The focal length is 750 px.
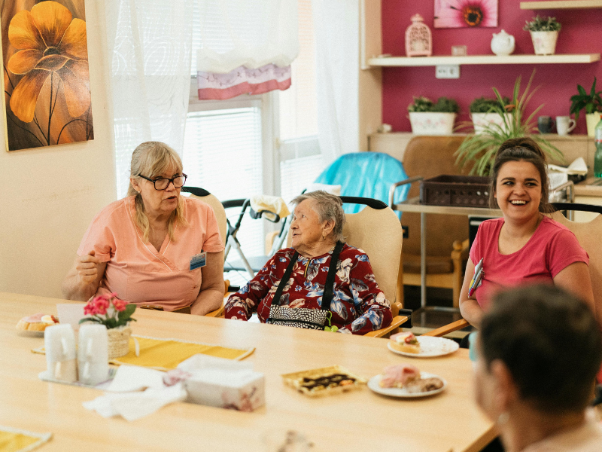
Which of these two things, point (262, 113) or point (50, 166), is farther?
point (262, 113)

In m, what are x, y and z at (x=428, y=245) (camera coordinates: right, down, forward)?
(0.86, 0.13, 5.03)

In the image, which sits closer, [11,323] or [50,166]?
[11,323]

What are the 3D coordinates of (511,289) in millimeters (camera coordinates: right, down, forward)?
(273, 83, 965)

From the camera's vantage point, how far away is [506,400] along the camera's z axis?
96 cm

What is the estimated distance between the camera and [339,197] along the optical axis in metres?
2.96

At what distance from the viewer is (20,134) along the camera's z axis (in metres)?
2.77

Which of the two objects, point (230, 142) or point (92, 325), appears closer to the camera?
point (92, 325)

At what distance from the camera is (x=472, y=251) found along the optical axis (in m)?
2.58

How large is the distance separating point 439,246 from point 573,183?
1080 mm

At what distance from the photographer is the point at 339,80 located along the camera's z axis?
498 centimetres

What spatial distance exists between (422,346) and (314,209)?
90cm

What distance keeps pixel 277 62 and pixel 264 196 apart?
93 centimetres

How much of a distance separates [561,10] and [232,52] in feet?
7.28

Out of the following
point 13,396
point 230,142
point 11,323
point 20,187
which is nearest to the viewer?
point 13,396

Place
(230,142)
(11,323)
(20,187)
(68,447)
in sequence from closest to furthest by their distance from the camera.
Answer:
(68,447), (11,323), (20,187), (230,142)

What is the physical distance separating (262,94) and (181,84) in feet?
4.01

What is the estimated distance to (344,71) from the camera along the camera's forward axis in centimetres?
500

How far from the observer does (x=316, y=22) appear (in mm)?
4707

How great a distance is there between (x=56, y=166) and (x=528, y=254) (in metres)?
1.81

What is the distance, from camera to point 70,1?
9.48ft

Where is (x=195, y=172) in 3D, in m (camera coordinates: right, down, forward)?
(-0.56, -0.28, 4.01)

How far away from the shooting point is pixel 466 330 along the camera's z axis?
4743mm
